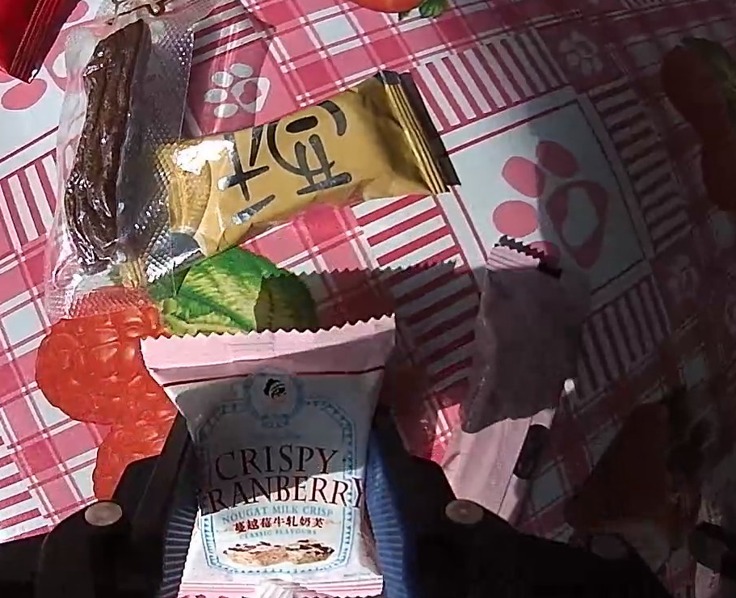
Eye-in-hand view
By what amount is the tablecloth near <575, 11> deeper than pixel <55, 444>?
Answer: 0.028 meters
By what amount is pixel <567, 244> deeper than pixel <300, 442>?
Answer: 0.077 meters
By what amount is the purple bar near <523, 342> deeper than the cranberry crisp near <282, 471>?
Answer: 0.074 meters
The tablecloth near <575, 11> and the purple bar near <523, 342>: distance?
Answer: 0.141 meters
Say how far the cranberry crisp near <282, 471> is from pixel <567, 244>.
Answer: 0.132 meters
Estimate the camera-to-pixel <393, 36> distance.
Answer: 0.165 meters
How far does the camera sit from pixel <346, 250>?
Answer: 0.165 meters
